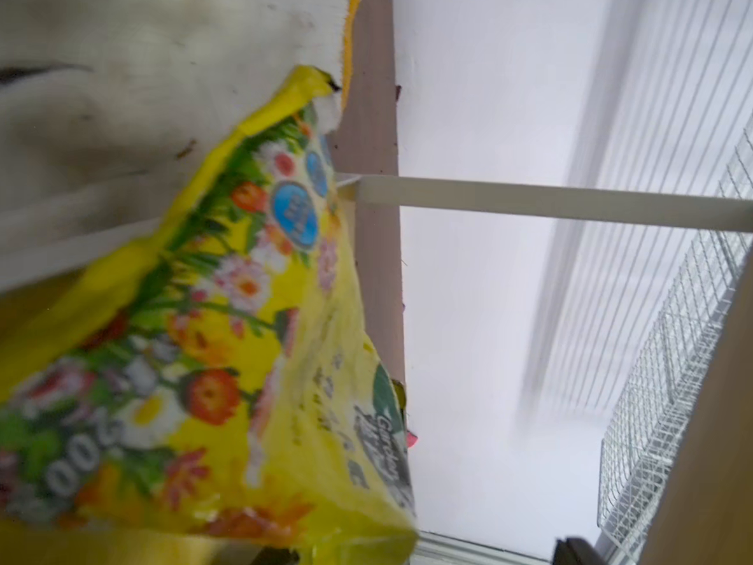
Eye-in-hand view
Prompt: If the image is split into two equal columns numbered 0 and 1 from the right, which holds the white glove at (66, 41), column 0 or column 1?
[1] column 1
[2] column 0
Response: 1

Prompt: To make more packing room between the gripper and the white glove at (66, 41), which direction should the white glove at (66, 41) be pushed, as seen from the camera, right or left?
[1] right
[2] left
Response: 2

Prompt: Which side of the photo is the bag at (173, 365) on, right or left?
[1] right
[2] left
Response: 2

